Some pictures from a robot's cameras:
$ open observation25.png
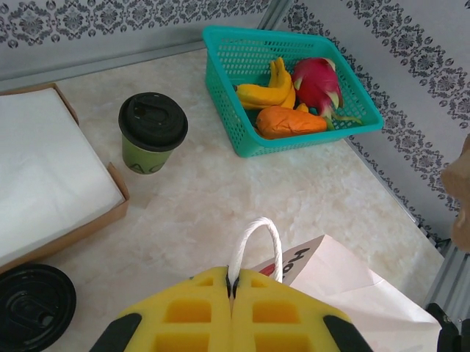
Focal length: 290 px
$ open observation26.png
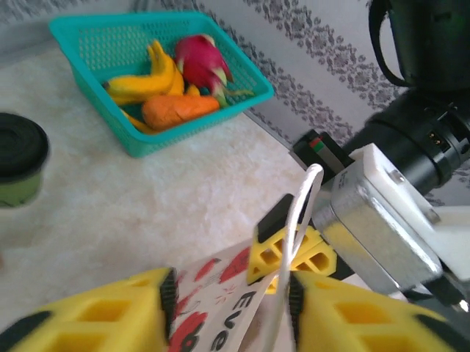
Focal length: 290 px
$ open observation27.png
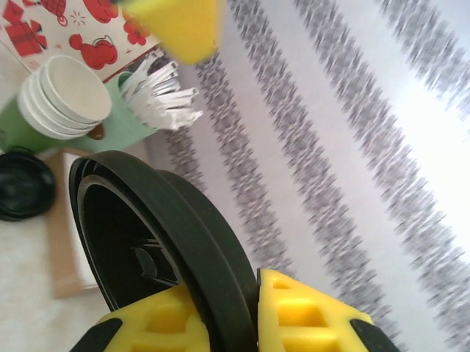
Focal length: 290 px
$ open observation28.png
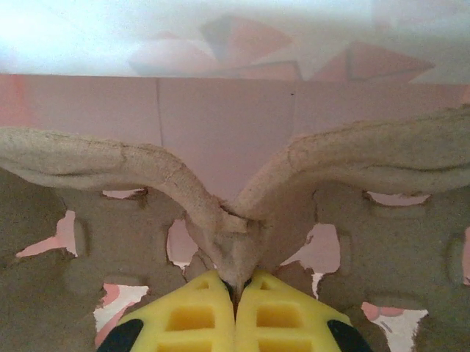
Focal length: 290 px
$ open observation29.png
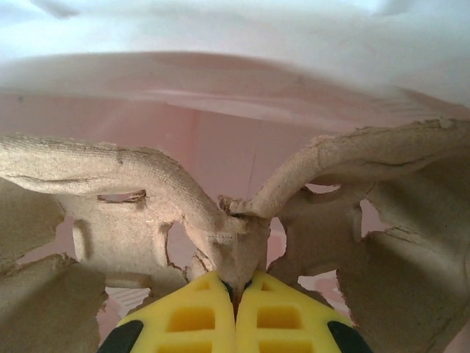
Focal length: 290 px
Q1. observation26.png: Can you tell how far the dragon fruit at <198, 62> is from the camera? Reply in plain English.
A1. About 583 mm from the camera.

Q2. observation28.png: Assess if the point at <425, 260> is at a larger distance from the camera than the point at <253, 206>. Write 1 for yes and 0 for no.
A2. 1

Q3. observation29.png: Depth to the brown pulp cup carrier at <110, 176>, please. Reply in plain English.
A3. It's 78 mm away.

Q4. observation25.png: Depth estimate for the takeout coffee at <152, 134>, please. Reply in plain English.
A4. About 353 mm from the camera.

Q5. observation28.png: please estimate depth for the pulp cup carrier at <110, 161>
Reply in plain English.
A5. Its depth is about 74 mm.

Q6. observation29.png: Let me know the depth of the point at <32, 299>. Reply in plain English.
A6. Approximately 108 mm.

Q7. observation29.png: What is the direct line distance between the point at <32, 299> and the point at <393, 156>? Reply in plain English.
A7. My estimate is 134 mm.

